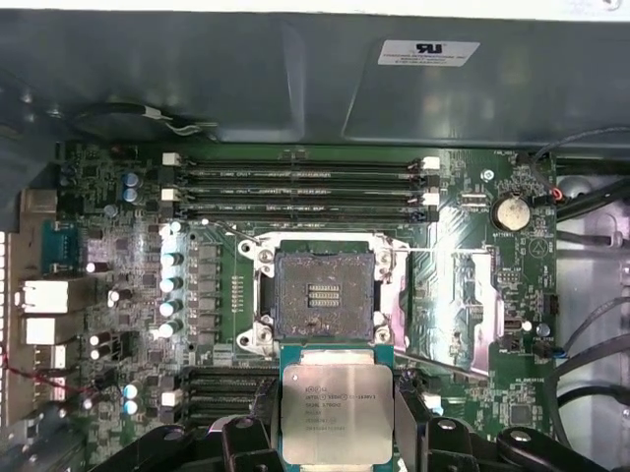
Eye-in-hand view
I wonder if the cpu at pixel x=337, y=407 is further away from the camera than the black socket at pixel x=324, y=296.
No
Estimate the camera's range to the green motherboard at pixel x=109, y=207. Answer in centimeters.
23.4
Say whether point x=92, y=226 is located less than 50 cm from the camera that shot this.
Yes
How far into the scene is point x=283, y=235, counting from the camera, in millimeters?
236
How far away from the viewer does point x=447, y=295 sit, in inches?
9.4
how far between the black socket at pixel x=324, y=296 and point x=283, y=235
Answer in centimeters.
4.4
